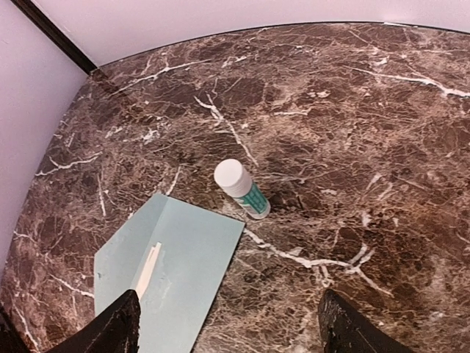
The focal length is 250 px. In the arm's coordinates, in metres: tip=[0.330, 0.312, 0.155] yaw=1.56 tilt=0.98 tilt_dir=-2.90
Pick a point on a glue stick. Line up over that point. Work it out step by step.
Glue stick: at (232, 176)
Going straight down, the gripper lands at: (283, 300)
Offset right in the picture ≈ -0.018 m
Offset up in the picture ≈ 0.090 m
Picture right, in the arm's axes = (cos(yaw), sin(yaw)) = (cos(1.56), sin(1.56)) = (0.011, 1.000)
Picture up, in the arm's axes = (-sin(yaw), cos(yaw)) = (-1.000, 0.011)
Move = offset right × picture right + offset up × picture up = -0.018 × (0.011, 1.000) + 0.090 × (-1.000, 0.011) = (-0.090, -0.017) m
New position = tip + move = (0.330, 0.312) + (-0.090, -0.017) = (0.240, 0.295) m
Length of the move = √((-0.090)² + (-0.017)²) = 0.092 m
Lined up before moving (within 0.02 m)? 0.092 ≥ 0.02, so no
